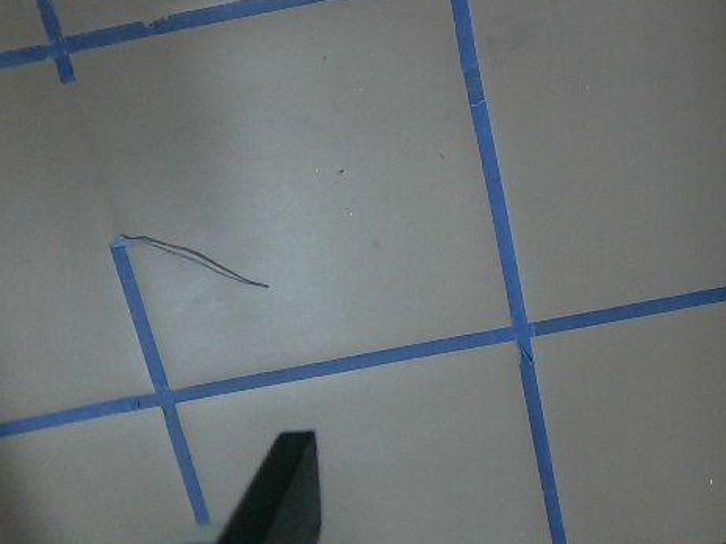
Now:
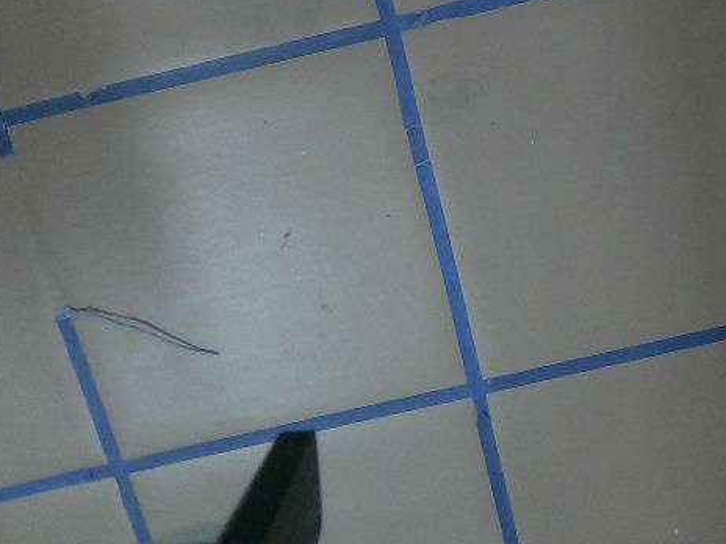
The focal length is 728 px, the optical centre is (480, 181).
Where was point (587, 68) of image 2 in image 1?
[645, 14]
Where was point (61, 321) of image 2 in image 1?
[115, 249]
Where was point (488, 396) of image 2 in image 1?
[533, 339]
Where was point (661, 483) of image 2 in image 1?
[697, 434]
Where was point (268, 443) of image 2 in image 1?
[313, 378]
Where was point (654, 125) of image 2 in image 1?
[709, 74]
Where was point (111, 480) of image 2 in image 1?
[158, 410]
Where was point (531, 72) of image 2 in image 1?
[589, 17]
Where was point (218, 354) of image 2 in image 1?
[267, 287]
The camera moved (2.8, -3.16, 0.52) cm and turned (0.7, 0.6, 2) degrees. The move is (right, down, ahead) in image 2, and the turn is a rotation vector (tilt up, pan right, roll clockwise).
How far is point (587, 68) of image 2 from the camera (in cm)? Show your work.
Match in image 1: (645, 14)
Lens distortion: small
With the camera's turn undone = (645, 14) rotated by (-0.7, -0.6, -2) degrees = (631, 18)
Disparity in y = 18 - 68 = -50 px
Pixels from centre = 18 - 181 = -163 px
Depth = (focal length * move down - pixels from centre * move ahead) / disparity = (728 * (-3.16) - (-163) * 0.52) / (-50) = (-2300.48 - (-84.76)) / (-50) = -2215.72 / (-50) = 44.3 cm
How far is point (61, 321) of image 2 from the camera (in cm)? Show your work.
Match in image 1: (115, 249)
Lens distortion: small
With the camera's turn undone = (115, 249) rotated by (-0.7, -0.6, -2) degrees = (108, 271)
Disparity in y = 271 - 321 = -50 px
Pixels from centre = 271 - 181 = 90 px
Depth = (focal length * move down - pixels from centre * move ahead) / disparity = (728 * (-3.16) - 90 * 0.52) / (-50) = (-2300.48 - 46.8) / (-50) = -2347.28 / (-50) = 46.9 cm
